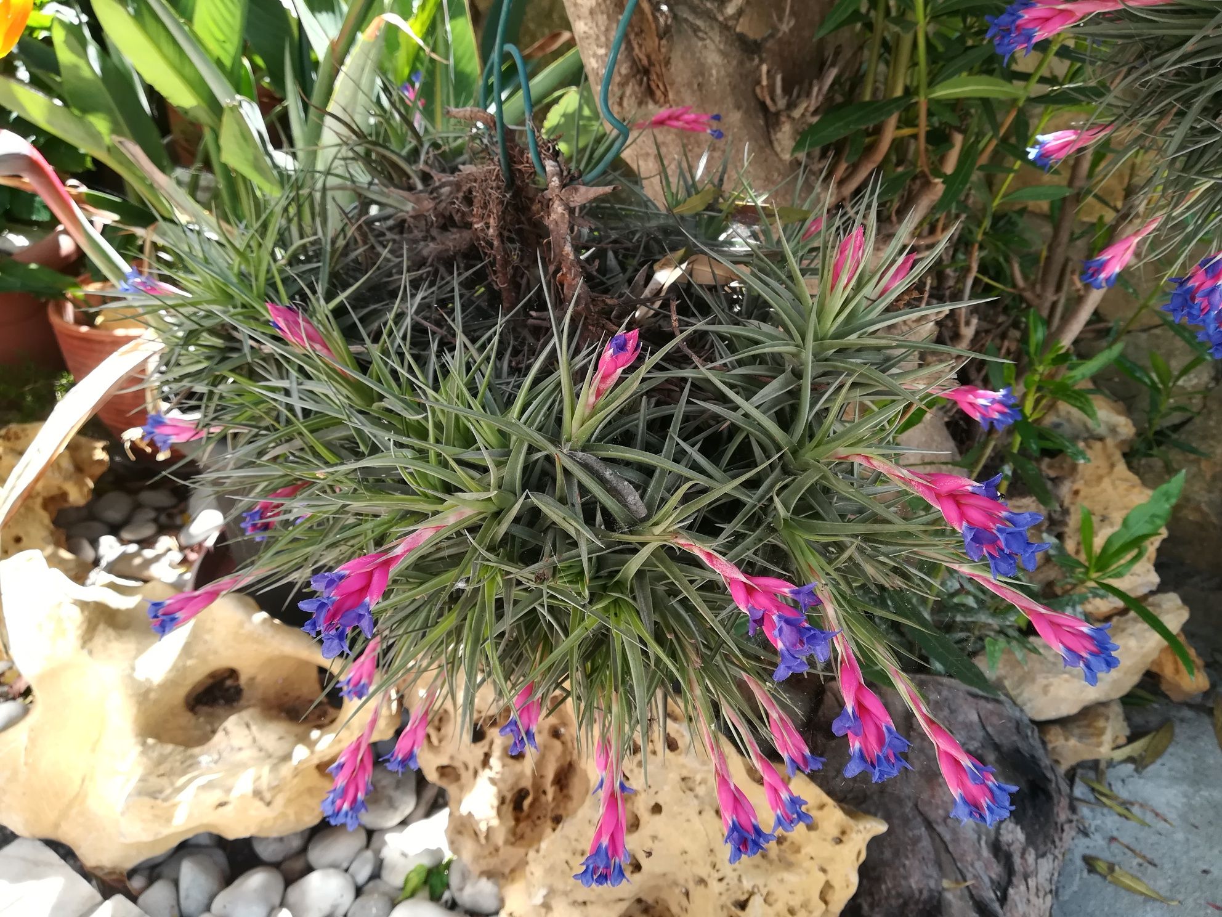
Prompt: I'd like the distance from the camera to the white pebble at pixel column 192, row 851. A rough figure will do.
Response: around 518 mm

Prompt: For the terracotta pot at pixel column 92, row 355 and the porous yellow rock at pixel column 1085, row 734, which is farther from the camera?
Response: the terracotta pot

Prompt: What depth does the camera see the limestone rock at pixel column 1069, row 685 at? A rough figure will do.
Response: around 572 mm

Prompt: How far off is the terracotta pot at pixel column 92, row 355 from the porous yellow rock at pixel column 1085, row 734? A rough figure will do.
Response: around 741 mm

